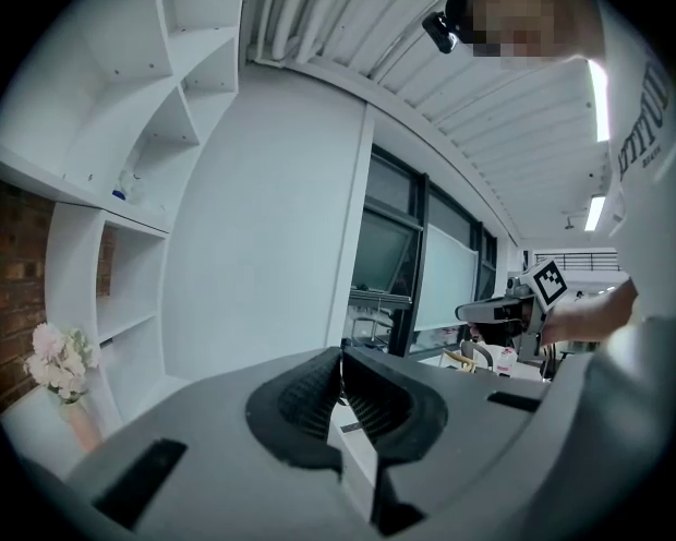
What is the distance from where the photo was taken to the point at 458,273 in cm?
215.6

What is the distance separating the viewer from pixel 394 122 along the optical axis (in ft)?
3.793

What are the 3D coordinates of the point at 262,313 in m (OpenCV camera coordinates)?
(-0.397, 0.227, 0.808)

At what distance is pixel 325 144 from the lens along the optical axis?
919 millimetres

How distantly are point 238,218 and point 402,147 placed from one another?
1.689 m

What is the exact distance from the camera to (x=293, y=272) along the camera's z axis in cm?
87.1

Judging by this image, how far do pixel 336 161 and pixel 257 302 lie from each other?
974mm

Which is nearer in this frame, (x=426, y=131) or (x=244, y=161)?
(x=244, y=161)

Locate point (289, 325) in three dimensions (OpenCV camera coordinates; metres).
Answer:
(-0.268, 0.305, 0.867)

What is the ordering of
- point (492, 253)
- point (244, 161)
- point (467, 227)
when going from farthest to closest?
point (492, 253) > point (467, 227) > point (244, 161)

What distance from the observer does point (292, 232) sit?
0.863m

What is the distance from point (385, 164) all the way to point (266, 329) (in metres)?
1.951

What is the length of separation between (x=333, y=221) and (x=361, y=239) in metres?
0.643

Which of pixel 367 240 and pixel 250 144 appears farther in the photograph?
pixel 367 240

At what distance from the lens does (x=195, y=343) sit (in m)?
0.665

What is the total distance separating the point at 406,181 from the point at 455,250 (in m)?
1.235

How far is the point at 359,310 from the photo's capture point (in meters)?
2.303

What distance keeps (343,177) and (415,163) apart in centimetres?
120.8

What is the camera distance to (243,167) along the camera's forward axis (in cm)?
73.7

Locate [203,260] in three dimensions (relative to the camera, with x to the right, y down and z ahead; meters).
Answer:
(-0.667, -0.050, 0.685)

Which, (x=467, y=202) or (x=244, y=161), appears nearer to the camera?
(x=244, y=161)

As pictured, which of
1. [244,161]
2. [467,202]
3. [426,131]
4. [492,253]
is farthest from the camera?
[492,253]

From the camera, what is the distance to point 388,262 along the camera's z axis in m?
1.765
